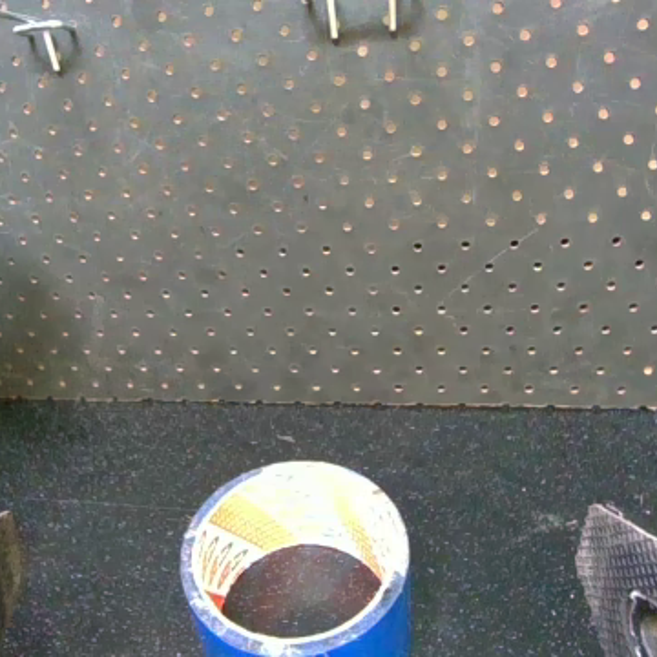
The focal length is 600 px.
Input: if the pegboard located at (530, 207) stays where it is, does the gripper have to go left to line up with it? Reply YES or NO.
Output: NO
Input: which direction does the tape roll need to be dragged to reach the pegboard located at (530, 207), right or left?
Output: Right
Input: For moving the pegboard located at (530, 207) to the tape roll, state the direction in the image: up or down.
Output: Down
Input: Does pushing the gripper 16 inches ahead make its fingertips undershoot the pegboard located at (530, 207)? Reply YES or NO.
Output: NO
